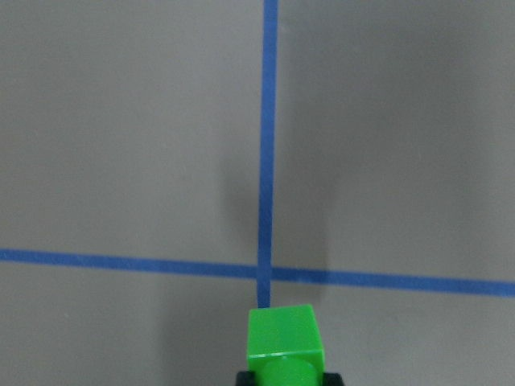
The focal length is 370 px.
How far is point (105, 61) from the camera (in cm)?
27.7
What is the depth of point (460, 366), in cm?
25.6
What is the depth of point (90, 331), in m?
0.291
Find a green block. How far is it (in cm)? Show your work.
Position in the image: (285, 349)
Edge pixels: (248, 345), (322, 345)
Size in pixels = 322 - 248 = 74 px
Physical size ≈ 3.1 cm
Depth = focal length · physical size / size in pixels = 370 · 3.1 / 74 = 15.5 cm
